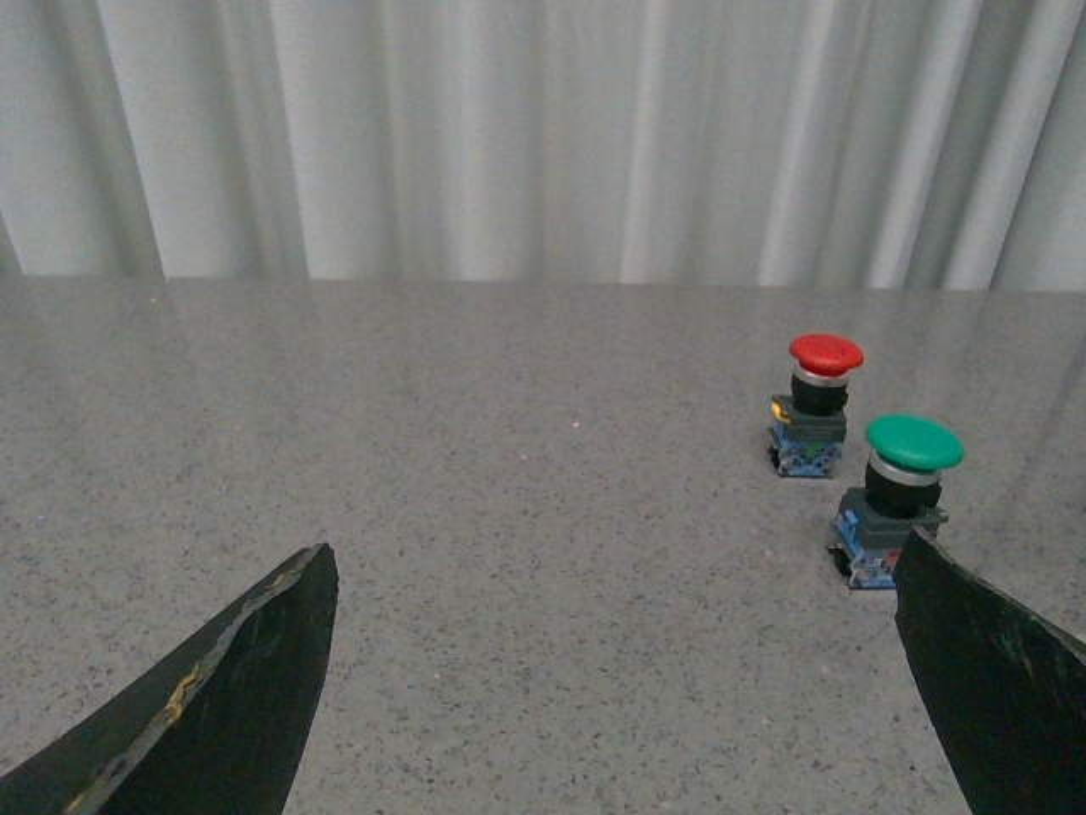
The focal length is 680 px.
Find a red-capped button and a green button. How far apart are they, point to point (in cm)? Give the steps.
Red-capped button: pixel (827, 355), depth: about 35.4 cm
Green button: pixel (910, 442), depth: about 28.0 cm
Gap in the image plane: about 4.3 cm
Depth gap = 35.4 - 28.0 = 7.4 cm
Total distance = sqrt(gap in the image plane^2 + depth gap^2) = sqrt(4.3^2 + 7.4^2) = 8.6 cm
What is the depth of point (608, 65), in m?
0.601
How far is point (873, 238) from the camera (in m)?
0.675
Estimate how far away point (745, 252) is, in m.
0.679
